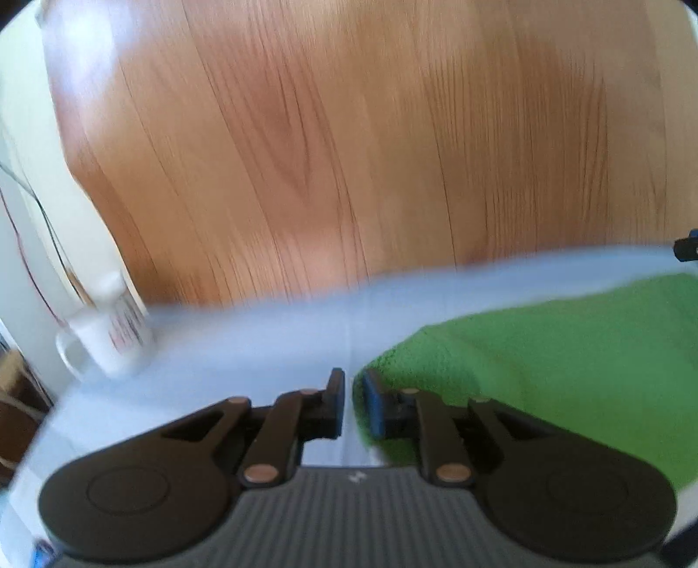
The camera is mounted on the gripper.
Q1. How far away does the surface at (x=94, y=254) sit from the point where this was shot?
1. 31.8 cm
2. 18.4 cm
A1. 1.

Q2. Would the surface at (x=291, y=432) be more than 3 cm from the camera in this shot?
1. No
2. Yes
A2. 2.

Q3. From this vantage point, how far off is the surface at (x=104, y=139)?
1. 38.9 cm
2. 13.9 cm
3. 65.1 cm
4. 23.2 cm
A3. 4.

Q4. Order the surface at (x=189, y=248) and the surface at (x=585, y=485) by distance to the camera: which is closest?
1. the surface at (x=585, y=485)
2. the surface at (x=189, y=248)
A4. 1.

Q5. distance camera the surface at (x=118, y=122)
1. 10.7 cm
2. 46.8 cm
3. 22.4 cm
A5. 3.

Q6. Please compute the straight-line distance between the surface at (x=118, y=122) and the surface at (x=189, y=248).
1. 3.7 cm
2. 15.9 cm
3. 7.7 cm
4. 33.0 cm
A6. 2.

Q7. What distance is the surface at (x=340, y=267) from the camera at?
1. 30.9 cm
2. 65.3 cm
3. 14.6 cm
4. 6.9 cm
A7. 1.

